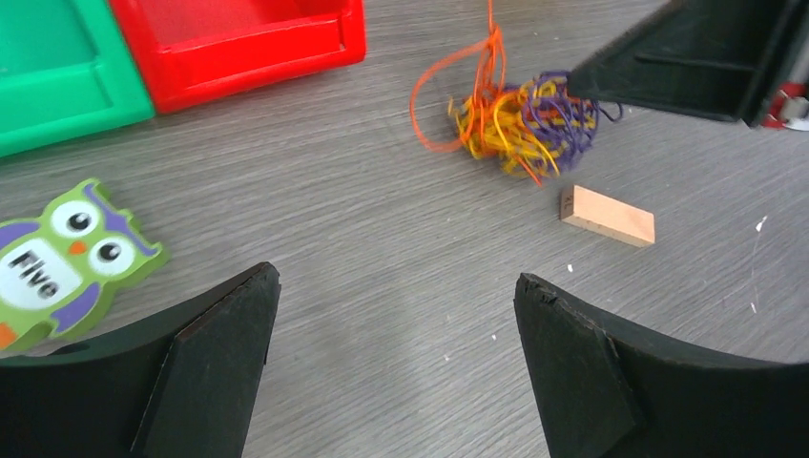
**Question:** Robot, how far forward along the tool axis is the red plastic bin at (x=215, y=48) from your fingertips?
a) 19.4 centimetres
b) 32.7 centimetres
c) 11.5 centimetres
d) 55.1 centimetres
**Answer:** c

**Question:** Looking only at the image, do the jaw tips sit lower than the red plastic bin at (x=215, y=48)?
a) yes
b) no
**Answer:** a

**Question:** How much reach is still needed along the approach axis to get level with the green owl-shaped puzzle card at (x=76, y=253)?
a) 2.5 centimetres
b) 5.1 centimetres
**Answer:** a

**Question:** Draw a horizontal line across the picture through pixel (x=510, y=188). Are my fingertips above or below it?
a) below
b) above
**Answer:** a

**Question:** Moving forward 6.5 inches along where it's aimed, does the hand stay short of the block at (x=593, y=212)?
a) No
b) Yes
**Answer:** a

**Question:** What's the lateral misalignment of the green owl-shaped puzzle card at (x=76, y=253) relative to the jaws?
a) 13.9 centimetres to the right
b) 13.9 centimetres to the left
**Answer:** b

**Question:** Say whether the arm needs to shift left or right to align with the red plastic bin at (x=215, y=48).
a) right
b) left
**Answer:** b

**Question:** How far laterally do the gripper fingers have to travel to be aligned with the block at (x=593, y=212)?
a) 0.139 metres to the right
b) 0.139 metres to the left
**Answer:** a

